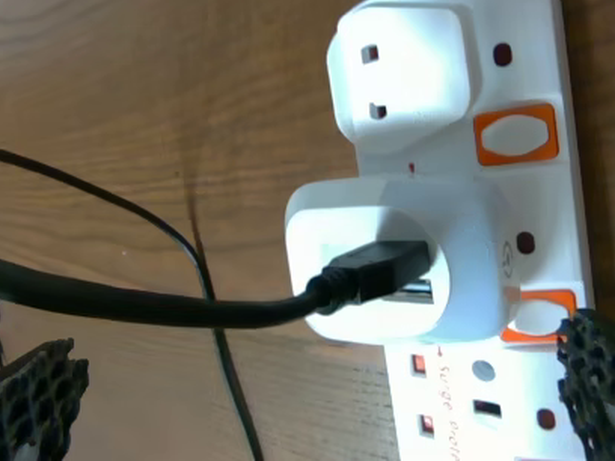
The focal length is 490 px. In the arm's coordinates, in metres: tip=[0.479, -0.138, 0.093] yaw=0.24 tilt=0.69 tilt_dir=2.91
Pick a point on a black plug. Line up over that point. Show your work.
Black plug: at (370, 271)
Going straight down, the gripper lands at: (399, 301)
Gap right in the image: about 0.005 m (measured in the arm's xy plane; from this camera angle, the point appears left of the landing spot)
Gap up in the image: about 0.015 m
Image right, in the arm's axes = (cos(yaw), sin(yaw)) = (cos(0.24), sin(0.24)) = (0.971, 0.238)
Image up, in the arm's axes = (-sin(yaw), cos(yaw)) = (-0.238, 0.971)
Move = gap right * image right + gap up * image up = 0.005 * (0.971, 0.238) + 0.015 * (-0.238, 0.971) = (0.001, 0.016) m
Target = tip + move = (0.479, -0.138) + (0.001, 0.016) = (0.480, -0.122) m
Length of the move = sqrt(0.001^2 + 0.016^2) = 0.016 m
Lined up to begin with (within 0.02 m)? 0.016 < 0.02, so yes
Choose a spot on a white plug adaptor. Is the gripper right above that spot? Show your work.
White plug adaptor: at (350, 213)
Going straight down, the gripper lands at: (399, 301)
Gap right in the image: about -0.015 m
Gap up in the image: about 0.022 m
Image right, in the arm's axes = (cos(yaw), sin(yaw)) = (cos(0.24), sin(0.24)) = (0.971, 0.238)
Image up, in the arm's axes = (-sin(yaw), cos(yaw)) = (-0.238, 0.971)
Move = gap right * image right + gap up * image up = -0.015 * (0.971, 0.238) + 0.022 * (-0.238, 0.971) = (-0.020, 0.018) m
Target = tip + move = (0.479, -0.138) + (-0.020, 0.018) = (0.459, -0.120) m
Length of the move = sqrt((-0.020)^2 + 0.018^2) = 0.027 m
Lined up (within 0.02 m)? 0.027 >= 0.02, so no
